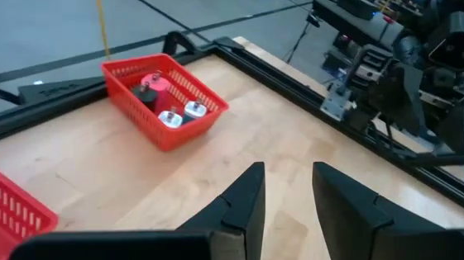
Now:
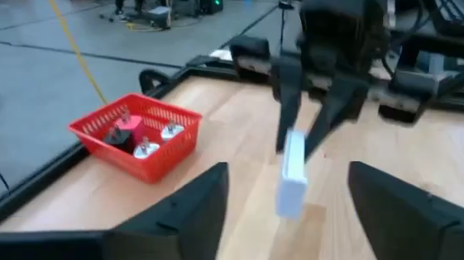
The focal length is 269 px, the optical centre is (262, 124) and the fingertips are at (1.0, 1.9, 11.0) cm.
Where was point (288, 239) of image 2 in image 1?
[272, 246]
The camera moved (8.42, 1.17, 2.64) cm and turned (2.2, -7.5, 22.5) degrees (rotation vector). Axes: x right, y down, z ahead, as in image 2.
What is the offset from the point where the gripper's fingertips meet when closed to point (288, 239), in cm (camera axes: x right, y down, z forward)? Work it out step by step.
Same point in image 1: (272, 246)
Lens distortion: small
Without the rotation = (272, 246) rotated by (-2.2, 7.5, -22.5) degrees = (358, 241)
Parallax in x = 358 - 288 = 70 px
Pixels from centre = 358 - 262 = 96 px
Depth = (focal length * move right - pixels from centre * move ahead) / parallax = (269 * 8.42 - 96 * 2.64) / 70 = (2264.98 - 253.44) / 70 = 2011.54 / 70 = 28.7 cm
Right of the camera = (x - centre x) * depth / focal length = (288 - 262) * 28.7 / 269 = 2.8 cm
Down from the camera = (y - centre y) * depth / focal length = (239 - 124) * 28.7 / 269 = 12.3 cm
From the fingertips = (right, down, depth) - fingertips = (2.8, 12.3, 28.7) - (1.0, 1.9, 11.0) = (1.8, 10.4, 17.7) cm
Is that point where the fingertips would close? no
